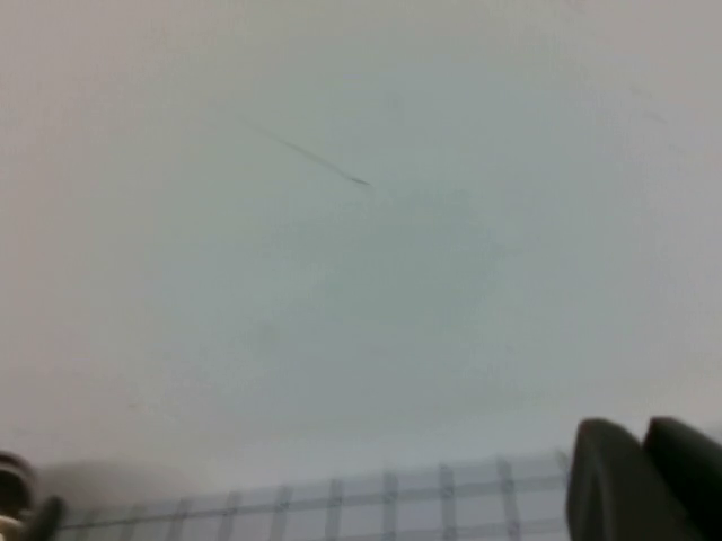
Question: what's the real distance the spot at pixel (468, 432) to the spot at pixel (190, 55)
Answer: 315 mm.

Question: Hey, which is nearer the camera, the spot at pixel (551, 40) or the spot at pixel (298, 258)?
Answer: The spot at pixel (551, 40).

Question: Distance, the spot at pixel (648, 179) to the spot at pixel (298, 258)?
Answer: 219 mm.

